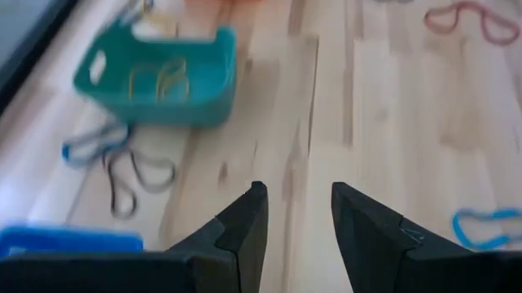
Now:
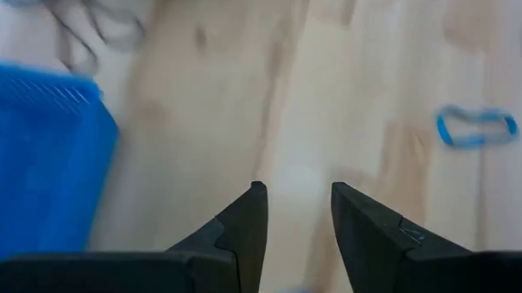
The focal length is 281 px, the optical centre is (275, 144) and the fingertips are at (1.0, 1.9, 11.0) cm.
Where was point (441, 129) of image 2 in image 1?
[459, 233]
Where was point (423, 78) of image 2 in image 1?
[430, 184]
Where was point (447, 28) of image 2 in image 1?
[443, 134]
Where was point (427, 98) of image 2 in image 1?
[439, 201]
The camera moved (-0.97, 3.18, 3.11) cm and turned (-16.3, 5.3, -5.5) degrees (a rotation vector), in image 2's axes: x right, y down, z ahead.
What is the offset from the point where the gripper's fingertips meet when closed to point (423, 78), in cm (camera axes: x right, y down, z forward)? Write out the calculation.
In image 1: (430, 184)
Lens distortion: small
Corrected for the turn = (430, 184) rotated by (16.3, -5.3, 5.5) degrees = (396, 116)
Disparity in y = 116 − 78 = 38 px
Pixels from centre = 116 − 144 = -28 px
Depth = (focal length × move down − pixels from centre × move ahead) / disparity = (281 × 3.18 − (-28) × 3.11) / 38 = (893.58 − (-87.08)) / 38 = 980.66 / 38 = 25.8 cm
Right of the camera ≈ 13.8 cm
Down from the camera ≈ -6.1 cm
From the fingertips = (right, down, depth) − fingertips = (13.8, -6.1, 25.8) − (1.0, 1.9, 11.0) = (12.8, -8.0, 14.8) cm
Between the fingers? no
